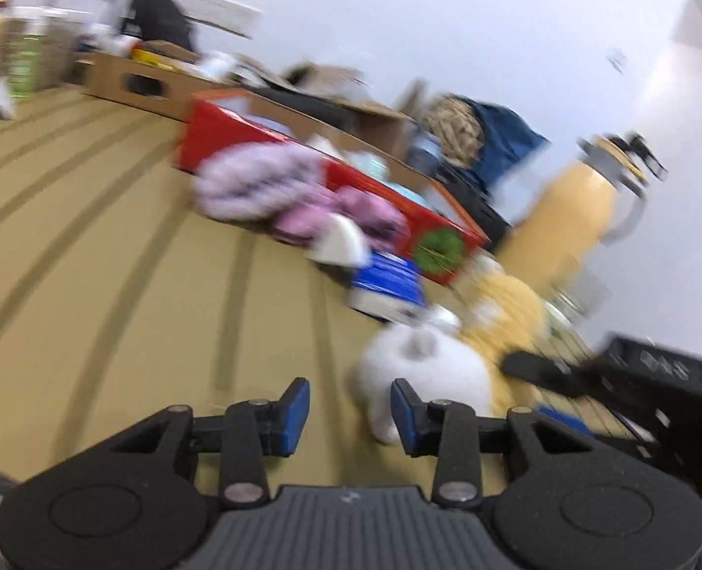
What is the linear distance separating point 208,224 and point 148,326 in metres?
0.123

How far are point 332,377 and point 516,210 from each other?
133.3 centimetres

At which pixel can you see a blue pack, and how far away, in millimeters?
(388, 287), 281 millimeters

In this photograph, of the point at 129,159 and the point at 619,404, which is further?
the point at 129,159

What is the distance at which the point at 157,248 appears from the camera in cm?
21.4

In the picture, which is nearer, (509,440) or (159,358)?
(509,440)

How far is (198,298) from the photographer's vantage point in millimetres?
198

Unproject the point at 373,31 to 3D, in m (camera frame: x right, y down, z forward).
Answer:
(0.067, -0.758, 0.902)

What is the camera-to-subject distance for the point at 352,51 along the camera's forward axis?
932 millimetres

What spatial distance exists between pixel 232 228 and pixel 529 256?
48.5cm

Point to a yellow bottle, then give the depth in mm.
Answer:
[570, 214], 511 mm

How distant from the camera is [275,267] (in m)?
0.268

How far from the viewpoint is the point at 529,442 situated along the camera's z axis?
74 mm

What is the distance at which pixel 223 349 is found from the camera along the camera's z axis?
0.584 feet

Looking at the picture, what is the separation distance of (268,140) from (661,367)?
0.328m

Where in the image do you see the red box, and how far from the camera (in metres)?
(335, 174), 0.323 metres

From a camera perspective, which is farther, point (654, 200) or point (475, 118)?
point (654, 200)

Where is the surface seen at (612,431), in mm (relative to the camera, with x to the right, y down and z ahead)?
(316, 174, 333)

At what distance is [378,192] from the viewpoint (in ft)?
1.102

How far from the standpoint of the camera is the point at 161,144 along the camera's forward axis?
0.349 m
